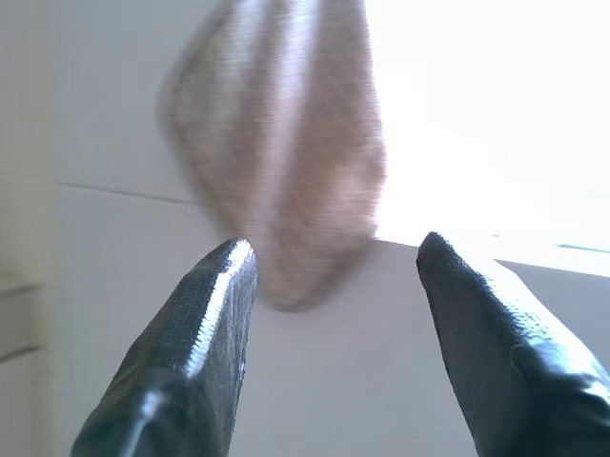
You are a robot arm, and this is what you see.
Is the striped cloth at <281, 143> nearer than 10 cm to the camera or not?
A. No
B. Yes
A.
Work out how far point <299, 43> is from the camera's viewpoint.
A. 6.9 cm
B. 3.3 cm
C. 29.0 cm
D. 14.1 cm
C.
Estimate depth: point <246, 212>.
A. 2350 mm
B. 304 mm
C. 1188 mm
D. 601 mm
B.
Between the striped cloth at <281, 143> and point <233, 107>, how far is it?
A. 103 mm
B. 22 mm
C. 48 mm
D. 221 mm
C.
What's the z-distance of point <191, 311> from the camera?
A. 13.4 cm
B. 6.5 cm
B.
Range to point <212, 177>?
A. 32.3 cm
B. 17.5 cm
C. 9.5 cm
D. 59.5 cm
A.
